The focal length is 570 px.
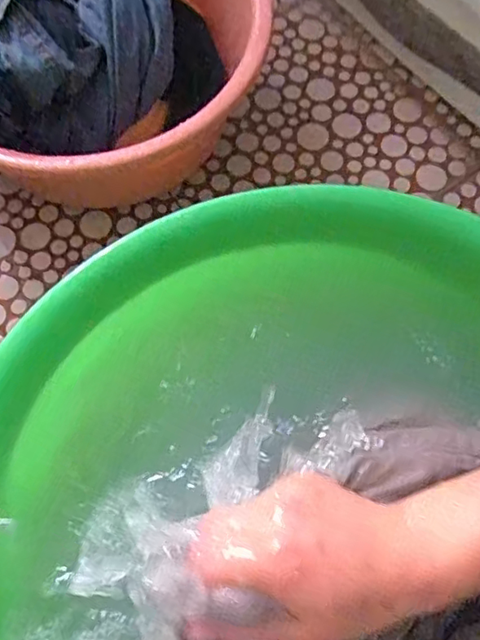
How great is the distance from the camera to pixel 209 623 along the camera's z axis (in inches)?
10.07

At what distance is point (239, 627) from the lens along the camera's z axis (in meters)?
0.256

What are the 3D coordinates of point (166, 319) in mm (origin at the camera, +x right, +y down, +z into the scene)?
(-54, 1, 418)

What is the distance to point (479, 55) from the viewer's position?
1.813ft

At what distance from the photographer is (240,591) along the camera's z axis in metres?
0.252

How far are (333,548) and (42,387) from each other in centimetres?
23.1

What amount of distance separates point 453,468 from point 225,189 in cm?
40.4

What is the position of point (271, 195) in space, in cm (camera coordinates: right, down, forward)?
(2.3, -8.7, 41.5)

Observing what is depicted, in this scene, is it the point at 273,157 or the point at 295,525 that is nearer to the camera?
the point at 295,525

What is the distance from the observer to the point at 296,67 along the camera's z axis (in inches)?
27.67

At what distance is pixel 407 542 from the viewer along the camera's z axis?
26.0 cm

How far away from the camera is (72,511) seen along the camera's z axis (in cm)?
38.1

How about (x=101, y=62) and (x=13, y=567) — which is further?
(x=101, y=62)

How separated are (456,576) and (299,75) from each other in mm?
601

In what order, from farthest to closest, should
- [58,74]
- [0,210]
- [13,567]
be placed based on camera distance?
[0,210] → [58,74] → [13,567]

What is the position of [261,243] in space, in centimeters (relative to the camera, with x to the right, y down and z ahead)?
(1.6, -5.5, 42.8)

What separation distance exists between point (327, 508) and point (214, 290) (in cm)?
20.1

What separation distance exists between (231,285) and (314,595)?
0.240 m

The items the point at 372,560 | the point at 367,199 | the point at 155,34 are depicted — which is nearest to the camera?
the point at 372,560

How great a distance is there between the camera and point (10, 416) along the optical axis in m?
0.374

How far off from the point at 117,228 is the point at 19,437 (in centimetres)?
29.5

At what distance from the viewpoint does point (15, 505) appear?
0.363m

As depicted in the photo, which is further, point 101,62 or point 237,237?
point 101,62
